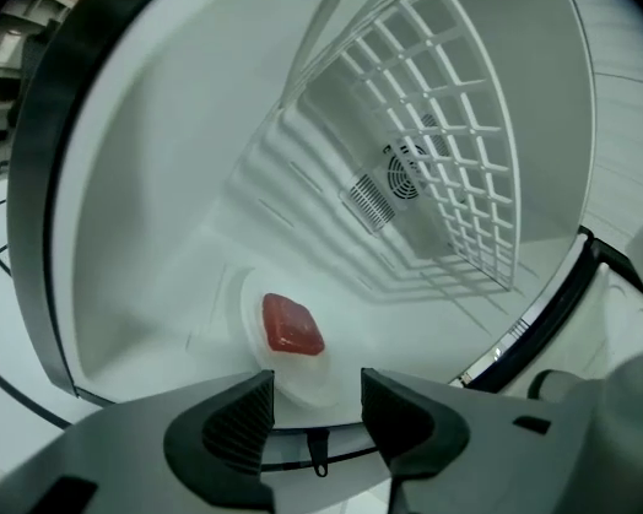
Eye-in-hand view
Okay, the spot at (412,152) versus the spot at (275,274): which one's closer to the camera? The spot at (412,152)
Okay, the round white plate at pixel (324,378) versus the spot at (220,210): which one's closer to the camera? The round white plate at pixel (324,378)
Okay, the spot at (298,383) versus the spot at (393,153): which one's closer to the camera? The spot at (298,383)
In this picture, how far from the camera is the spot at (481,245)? 21.7 cm
